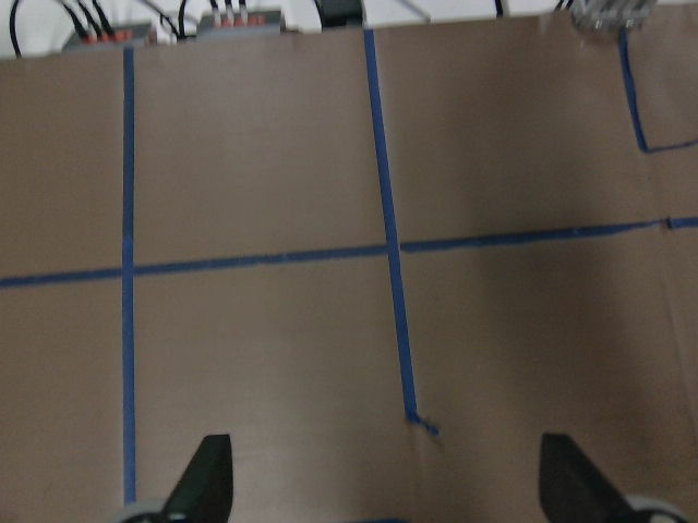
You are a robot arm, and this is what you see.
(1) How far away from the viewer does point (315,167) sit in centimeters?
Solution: 47.3 cm
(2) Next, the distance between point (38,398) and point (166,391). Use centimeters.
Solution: 11.0 cm
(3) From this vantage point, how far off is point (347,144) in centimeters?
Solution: 47.8 cm
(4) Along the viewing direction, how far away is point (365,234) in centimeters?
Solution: 46.0 cm
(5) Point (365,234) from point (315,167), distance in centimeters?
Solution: 8.0 cm
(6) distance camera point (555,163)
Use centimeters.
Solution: 47.4 cm
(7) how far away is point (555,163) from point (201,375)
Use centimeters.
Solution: 37.4 cm
